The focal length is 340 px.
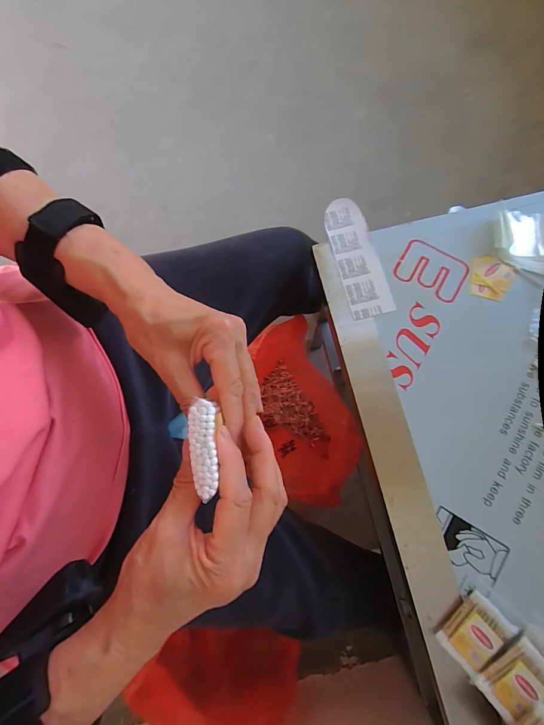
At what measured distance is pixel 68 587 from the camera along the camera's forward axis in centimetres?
23.4

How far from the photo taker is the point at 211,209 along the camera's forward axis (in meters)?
1.03

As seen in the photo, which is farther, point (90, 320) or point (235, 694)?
point (235, 694)

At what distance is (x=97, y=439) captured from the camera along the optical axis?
0.963 ft

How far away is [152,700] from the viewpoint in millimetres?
588

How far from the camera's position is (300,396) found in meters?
0.88

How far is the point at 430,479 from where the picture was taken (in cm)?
43.7

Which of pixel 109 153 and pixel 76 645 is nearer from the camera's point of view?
pixel 76 645

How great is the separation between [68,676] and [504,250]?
0.61 m

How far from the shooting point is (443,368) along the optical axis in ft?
1.51

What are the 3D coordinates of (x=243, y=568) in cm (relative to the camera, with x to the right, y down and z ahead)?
(-1.6, 11.6, 19.4)

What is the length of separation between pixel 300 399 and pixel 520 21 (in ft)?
4.91

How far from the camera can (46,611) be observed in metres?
0.23

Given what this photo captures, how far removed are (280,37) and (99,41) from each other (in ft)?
2.25

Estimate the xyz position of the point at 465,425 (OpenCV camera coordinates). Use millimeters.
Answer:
(251, 82, 447)

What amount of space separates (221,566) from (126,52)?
180.0 cm

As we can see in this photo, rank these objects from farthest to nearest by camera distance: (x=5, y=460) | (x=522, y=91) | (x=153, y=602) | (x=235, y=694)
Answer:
1. (x=522, y=91)
2. (x=235, y=694)
3. (x=5, y=460)
4. (x=153, y=602)

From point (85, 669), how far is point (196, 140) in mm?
1247

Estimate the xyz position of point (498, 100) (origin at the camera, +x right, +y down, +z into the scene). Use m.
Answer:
(0.709, -0.821, 1.080)

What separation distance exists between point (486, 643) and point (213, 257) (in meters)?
0.57

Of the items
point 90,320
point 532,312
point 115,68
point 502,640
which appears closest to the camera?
point 90,320

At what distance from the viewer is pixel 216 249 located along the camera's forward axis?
1.588 feet
